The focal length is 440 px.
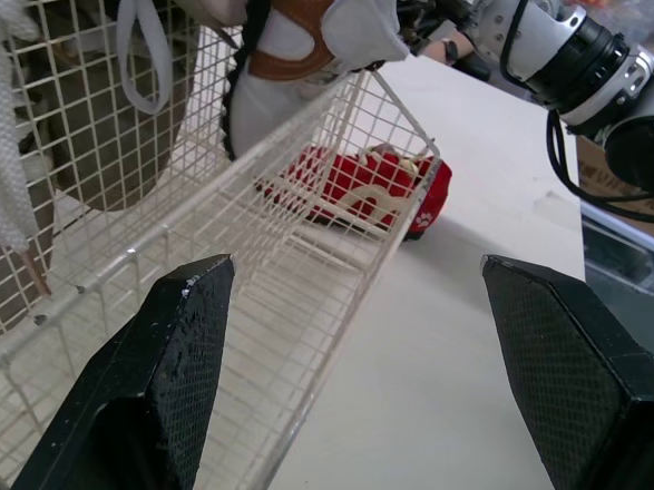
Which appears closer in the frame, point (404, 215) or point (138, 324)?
point (138, 324)

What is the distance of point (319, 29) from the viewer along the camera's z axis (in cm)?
17.8

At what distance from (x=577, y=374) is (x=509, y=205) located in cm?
43.6

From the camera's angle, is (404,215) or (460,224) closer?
(404,215)

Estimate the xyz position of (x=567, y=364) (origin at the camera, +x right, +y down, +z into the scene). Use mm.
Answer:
(37, 19, 69)

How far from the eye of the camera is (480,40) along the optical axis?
0.307 m

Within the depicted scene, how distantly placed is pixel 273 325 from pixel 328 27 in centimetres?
18.5

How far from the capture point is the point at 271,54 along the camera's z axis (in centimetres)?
19.0

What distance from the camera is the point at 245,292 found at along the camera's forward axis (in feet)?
0.994

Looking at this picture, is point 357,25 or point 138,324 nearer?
point 138,324

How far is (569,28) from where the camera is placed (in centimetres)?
28.5

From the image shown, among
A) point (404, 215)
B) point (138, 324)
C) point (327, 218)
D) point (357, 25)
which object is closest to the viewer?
point (138, 324)

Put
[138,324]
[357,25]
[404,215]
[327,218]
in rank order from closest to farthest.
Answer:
1. [138,324]
2. [357,25]
3. [404,215]
4. [327,218]

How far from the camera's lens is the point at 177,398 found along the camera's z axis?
0.217 ft

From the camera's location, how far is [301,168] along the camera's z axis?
0.323 meters

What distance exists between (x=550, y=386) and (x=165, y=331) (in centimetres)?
6.2

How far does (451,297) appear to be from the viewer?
1.155 feet

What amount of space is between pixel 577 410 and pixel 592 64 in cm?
29.9

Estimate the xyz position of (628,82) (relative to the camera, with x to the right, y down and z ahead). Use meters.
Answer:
(0.200, -0.107, 0.290)

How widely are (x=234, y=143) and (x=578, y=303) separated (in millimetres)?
188

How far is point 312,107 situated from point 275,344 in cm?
15.5

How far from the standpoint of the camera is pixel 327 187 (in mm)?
350

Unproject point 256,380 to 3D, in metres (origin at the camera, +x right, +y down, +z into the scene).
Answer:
(-0.041, 0.080, 0.260)
